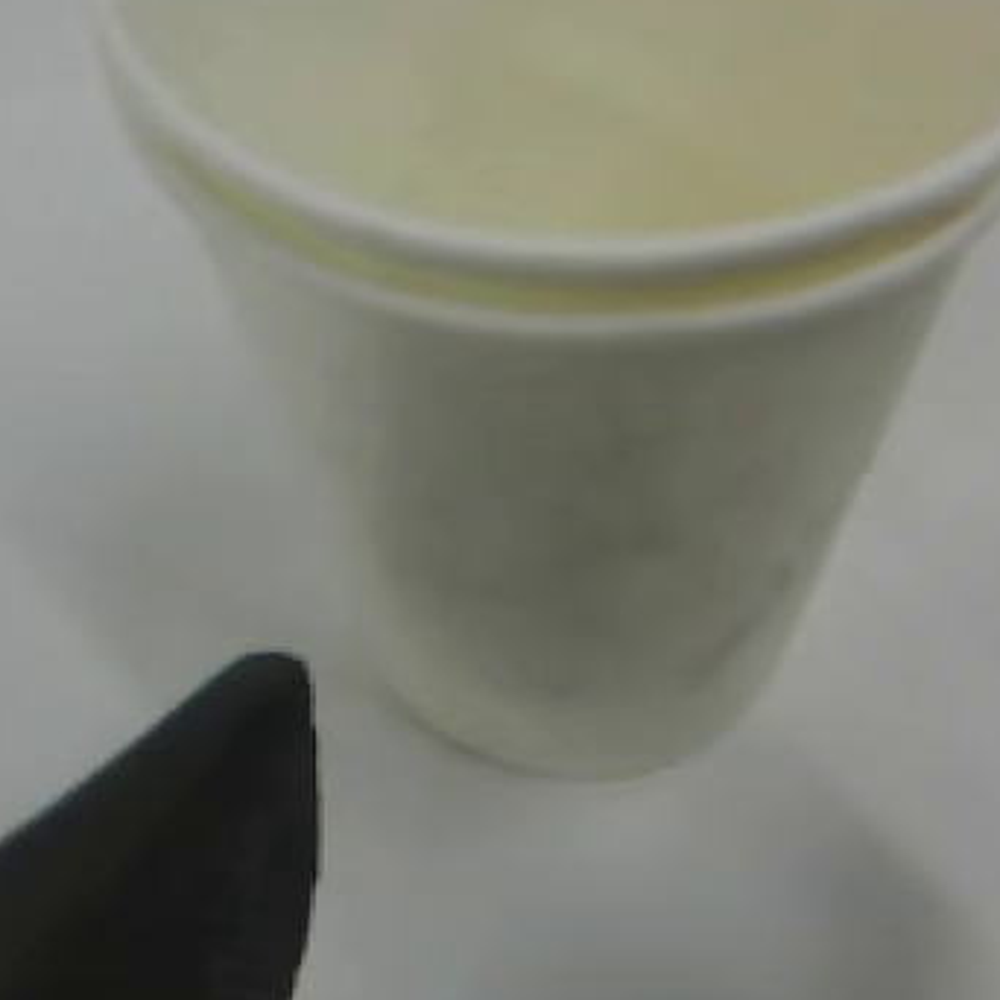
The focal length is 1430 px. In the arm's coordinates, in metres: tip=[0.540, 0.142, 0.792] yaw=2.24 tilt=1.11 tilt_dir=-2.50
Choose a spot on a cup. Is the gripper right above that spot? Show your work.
Cup: at (583, 83)
Going straight down, the gripper lands at: (692, 909)
Error right in the image: about -0.015 m
Error up in the image: about 0.062 m
Image right, in the arm's axes = (cos(yaw), sin(yaw)) = (cos(2.24), sin(2.24)) = (-0.620, 0.784)
Image up, in the arm's axes = (-sin(yaw), cos(yaw)) = (-0.784, -0.620)
Move = error right * image right + error up * image up = -0.015 * (-0.620, 0.784) + 0.062 * (-0.784, -0.620) = (-0.039, -0.050) m
New position = tip + move = (0.540, 0.142) + (-0.039, -0.050) = (0.501, 0.092) m
Distance to move = sqrt((-0.039)^2 + (-0.050)^2) = 0.063 m
Lined up (within 0.02 m)? 0.063 >= 0.02, so no
